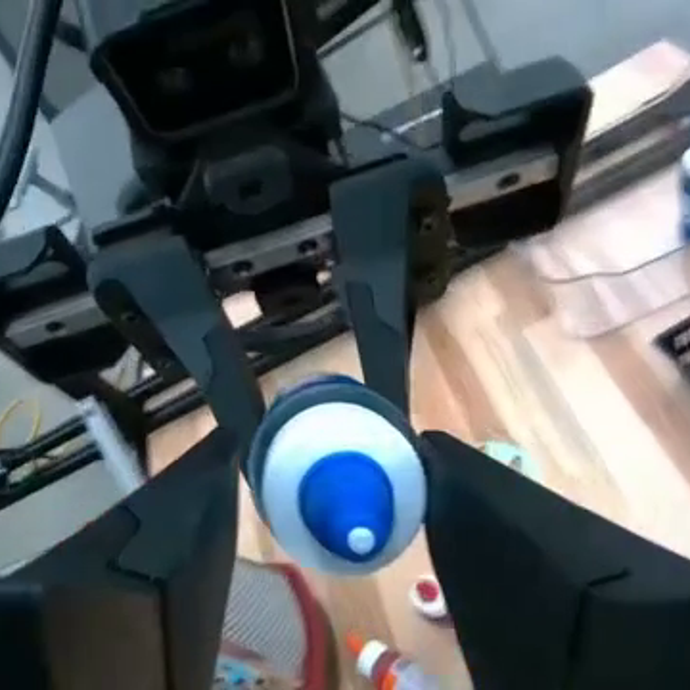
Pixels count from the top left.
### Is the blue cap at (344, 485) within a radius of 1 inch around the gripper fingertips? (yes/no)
Yes.

